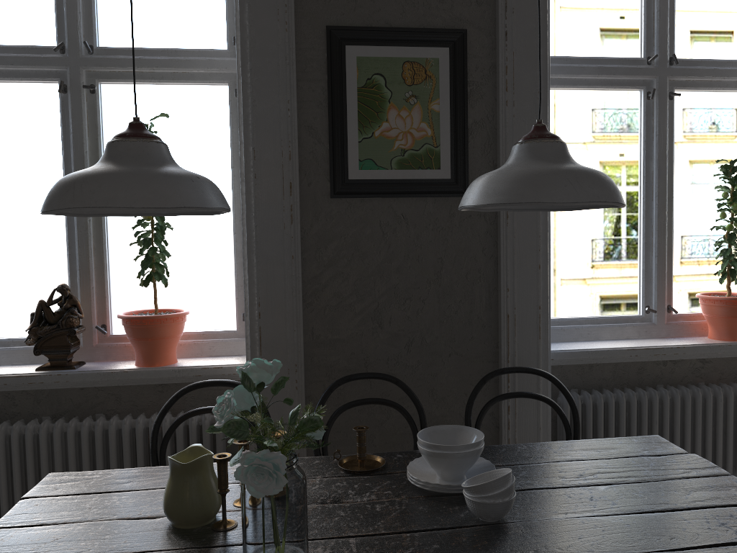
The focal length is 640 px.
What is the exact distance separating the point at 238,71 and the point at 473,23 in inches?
34.7

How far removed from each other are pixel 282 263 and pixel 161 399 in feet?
2.54

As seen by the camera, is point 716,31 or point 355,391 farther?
point 716,31

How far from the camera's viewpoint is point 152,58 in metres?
2.58

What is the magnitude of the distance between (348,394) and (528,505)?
0.98m

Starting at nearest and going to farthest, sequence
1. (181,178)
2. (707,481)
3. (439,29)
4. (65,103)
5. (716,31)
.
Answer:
(181,178) → (707,481) → (439,29) → (65,103) → (716,31)

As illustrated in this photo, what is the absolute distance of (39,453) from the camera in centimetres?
244

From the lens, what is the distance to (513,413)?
8.07ft

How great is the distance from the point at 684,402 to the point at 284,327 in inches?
68.2

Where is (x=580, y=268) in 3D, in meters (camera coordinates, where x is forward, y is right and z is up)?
(6.65, 1.92, 0.09)

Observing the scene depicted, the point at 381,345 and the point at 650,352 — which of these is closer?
the point at 381,345

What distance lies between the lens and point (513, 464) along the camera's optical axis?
1853 mm

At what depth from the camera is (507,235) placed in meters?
2.41

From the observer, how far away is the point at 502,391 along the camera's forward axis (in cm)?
244

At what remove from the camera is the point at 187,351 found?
8.76 feet

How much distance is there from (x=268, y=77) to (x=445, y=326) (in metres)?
1.12

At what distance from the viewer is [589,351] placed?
8.82 feet

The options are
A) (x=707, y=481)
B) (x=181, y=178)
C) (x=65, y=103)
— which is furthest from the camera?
(x=65, y=103)

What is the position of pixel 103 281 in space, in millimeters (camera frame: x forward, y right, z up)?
(2632, -1209, -22)

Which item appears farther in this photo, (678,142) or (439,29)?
(678,142)

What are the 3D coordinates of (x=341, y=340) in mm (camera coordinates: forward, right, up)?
(2383, -204, -241)

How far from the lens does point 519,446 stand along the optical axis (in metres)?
2.00

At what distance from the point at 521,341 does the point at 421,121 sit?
92 cm
